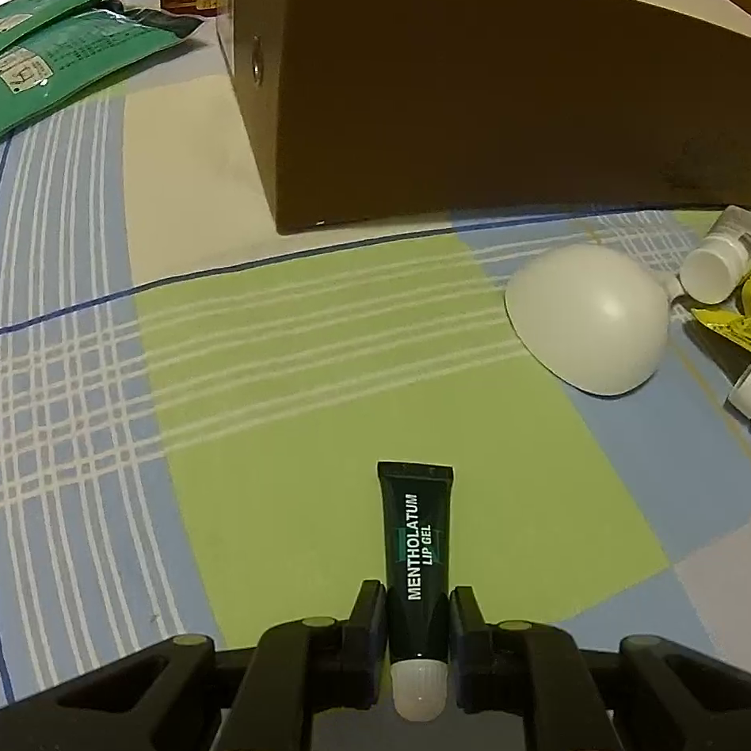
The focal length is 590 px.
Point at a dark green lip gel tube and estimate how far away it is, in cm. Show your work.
Location: (417, 535)
Edges: (415, 463), (415, 721)
Span in the image = 721 - 463 = 258 px
Actual span ≈ 6.2 cm
Depth = focal length · actual span / span in the image = 590 · 6.2 / 258 = 14.2 cm
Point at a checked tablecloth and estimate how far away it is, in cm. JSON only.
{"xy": [117, 426], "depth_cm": 18.2}
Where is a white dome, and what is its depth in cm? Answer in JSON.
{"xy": [583, 322], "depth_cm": 21.8}
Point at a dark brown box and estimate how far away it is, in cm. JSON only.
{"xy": [513, 93], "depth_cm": 20.1}
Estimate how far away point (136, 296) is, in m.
0.207
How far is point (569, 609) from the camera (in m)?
0.180
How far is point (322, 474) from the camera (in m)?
0.188
